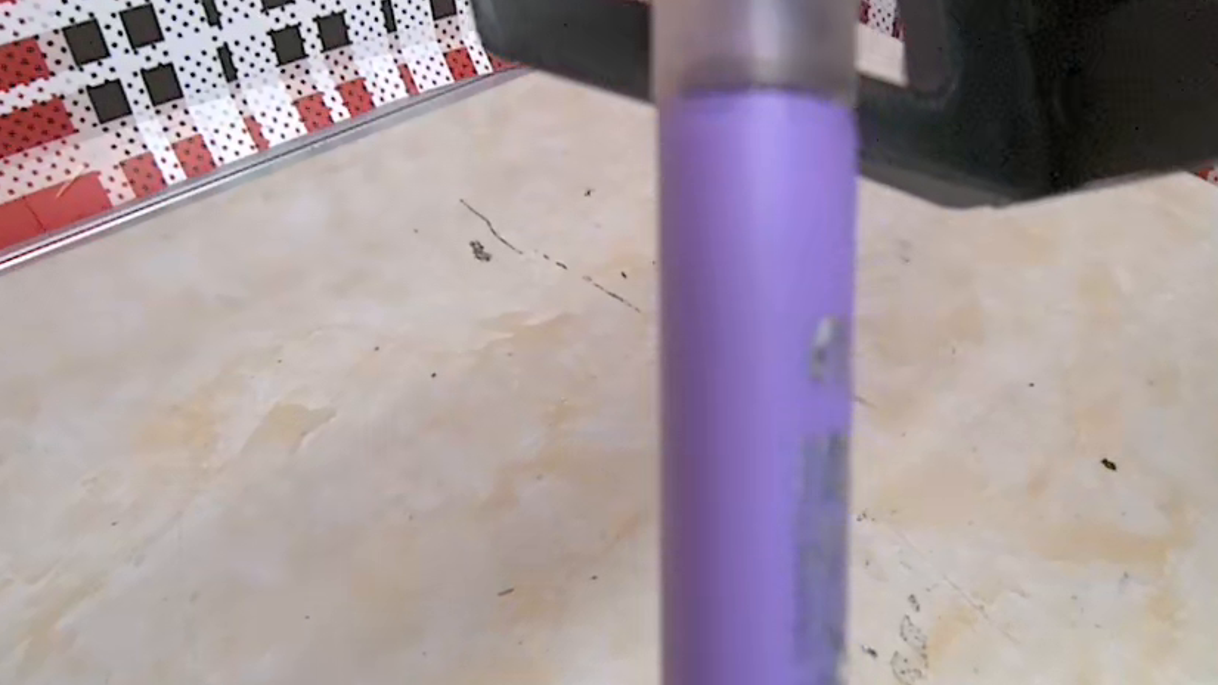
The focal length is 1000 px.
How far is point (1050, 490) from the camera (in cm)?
43.6
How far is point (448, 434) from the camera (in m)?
0.45
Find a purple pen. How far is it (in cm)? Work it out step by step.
Position in the image: (753, 554)
Edges: (660, 566), (846, 564)
Size in the image = √((846 − 660)² + (566 − 564)²) = 186 px
Physical size ≈ 1.3 cm
Distance from the camera = focal length × physical size ÷ size in the image = 1000 × 1.3 ÷ 186 = 7.0 cm
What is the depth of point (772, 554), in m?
0.07
